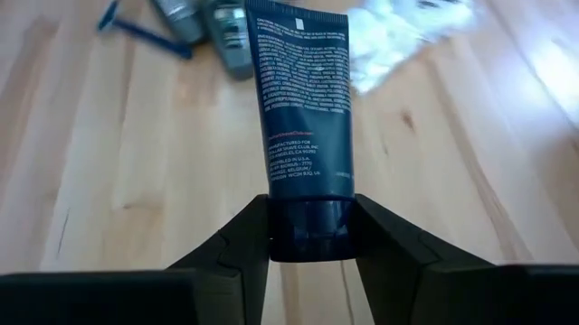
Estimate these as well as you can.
1. The point at 44,92 — depth (cm)? Tell me briefly.
I'd estimate 28.6 cm.
2. What's nearer the camera in this picture, the point at 385,147 or the point at 387,238? Tell me briefly.
The point at 387,238 sits closer.
3. Could you estimate how far the point at 191,106 is from the camera (cm)? Tell me briefly.
Approximately 27.7 cm.
4. What's nearer the camera in this picture, the point at 393,240 or the point at 292,230? Tell me briefly.
The point at 393,240.
5. Work out how far the point at 373,220 is from the camera's viewpoint. In cm, please. Tell me briefly.
Somewhere near 8.2 cm.
6. Straight-line distance, the point at 387,238 to the point at 44,92 (cm)? Tell me briefly.
Around 35.0 cm.
